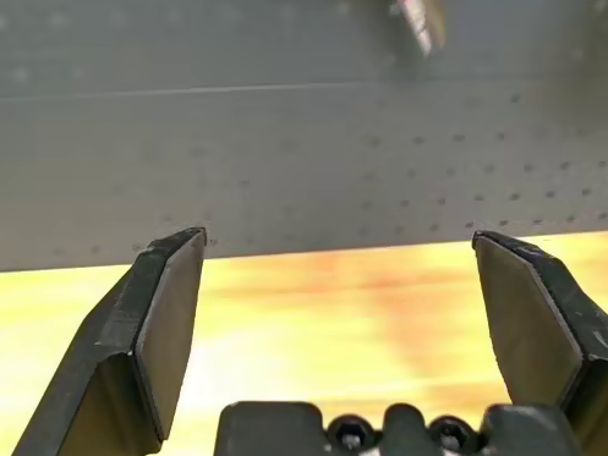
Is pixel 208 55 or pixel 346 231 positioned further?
pixel 346 231

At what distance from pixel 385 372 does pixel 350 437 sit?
0.698 feet

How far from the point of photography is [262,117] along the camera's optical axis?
24.0 centimetres

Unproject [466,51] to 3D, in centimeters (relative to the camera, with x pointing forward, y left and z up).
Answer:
(22.6, -7.7, 8.4)

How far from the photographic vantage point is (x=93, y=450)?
7.4 cm

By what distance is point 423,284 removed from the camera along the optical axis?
306 millimetres

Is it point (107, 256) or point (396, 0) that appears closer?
point (396, 0)

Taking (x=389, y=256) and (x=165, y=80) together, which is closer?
(x=165, y=80)

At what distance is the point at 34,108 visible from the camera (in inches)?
8.82

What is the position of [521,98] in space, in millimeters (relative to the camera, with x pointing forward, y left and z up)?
(250, -114, 68)

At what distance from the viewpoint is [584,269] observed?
312 mm

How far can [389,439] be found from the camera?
0.200 ft

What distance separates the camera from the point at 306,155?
10.23 inches

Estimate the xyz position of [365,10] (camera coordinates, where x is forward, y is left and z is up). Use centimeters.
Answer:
(20.6, -2.6, 9.4)

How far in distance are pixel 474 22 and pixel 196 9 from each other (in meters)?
0.12

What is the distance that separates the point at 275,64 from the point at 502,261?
150mm

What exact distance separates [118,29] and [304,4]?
0.08 m

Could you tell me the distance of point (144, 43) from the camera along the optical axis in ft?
0.68

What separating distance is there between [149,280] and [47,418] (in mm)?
32

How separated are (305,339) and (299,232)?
6.6cm

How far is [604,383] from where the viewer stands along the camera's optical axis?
0.08 meters
